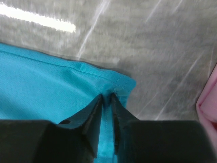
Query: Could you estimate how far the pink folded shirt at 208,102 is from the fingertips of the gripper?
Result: The Euclidean distance from the gripper fingertips to the pink folded shirt at 208,102 is 4 inches.
